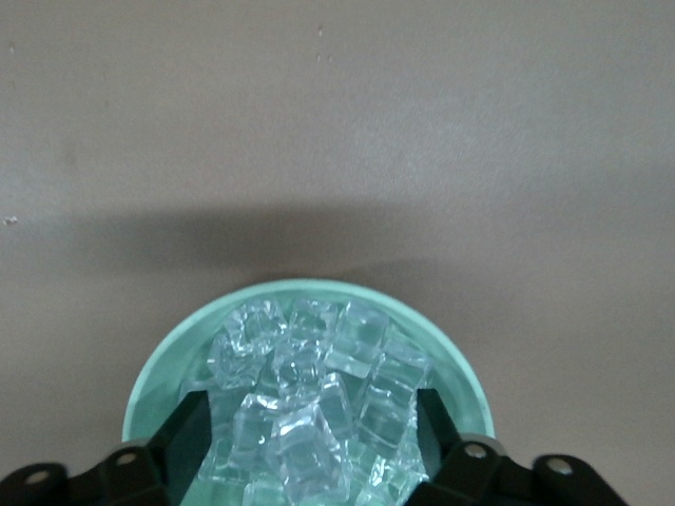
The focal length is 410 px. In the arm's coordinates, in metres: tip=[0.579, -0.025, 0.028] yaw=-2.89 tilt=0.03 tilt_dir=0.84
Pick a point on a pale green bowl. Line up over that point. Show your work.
Pale green bowl: at (317, 290)
Where the gripper would land: (314, 391)
Gap right in the picture ≈ 0.003 m
Gap up in the picture ≈ 0.049 m
Picture right, in the arm's axes = (cos(yaw), sin(yaw)) = (cos(-2.89), sin(-2.89)) = (-0.969, -0.249)
Picture up, in the arm's axes = (-sin(yaw), cos(yaw)) = (0.249, -0.969)
Move = gap right · picture right + gap up · picture up = 0.003 · (-0.969, -0.249) + 0.049 · (0.249, -0.969) = (0.009, -0.048) m
Goal = tip + move = (0.579, -0.025) + (0.009, -0.048) = (0.588, -0.073) m
Length of the move = √(0.009² + (-0.048)²) = 0.049 m
Lined up before moving (within 0.02 m)? 0.049 ≥ 0.02, so no
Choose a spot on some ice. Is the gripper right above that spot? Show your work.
Ice: at (317, 401)
Where the gripper would land: (314, 391)
Gap right in the picture ≈ 0.001 m
Gap up in the picture ≈ -0.004 m
Picture right, in the arm's axes = (cos(yaw), sin(yaw)) = (cos(-2.89), sin(-2.89)) = (-0.969, -0.249)
Picture up, in the arm's axes = (-sin(yaw), cos(yaw)) = (0.249, -0.969)
Move = gap right · picture right + gap up · picture up = 0.001 · (-0.969, -0.249) + (-0.004) · (0.249, -0.969) = (-0.002, 0.004) m
Goal = tip + move = (0.579, -0.025) + (-0.002, 0.004) = (0.577, -0.021) m
Length of the move = √((-0.002)² + 0.004²) = 0.004 m
Lined up (within 0.02 m)? 0.004 < 0.02, so yes
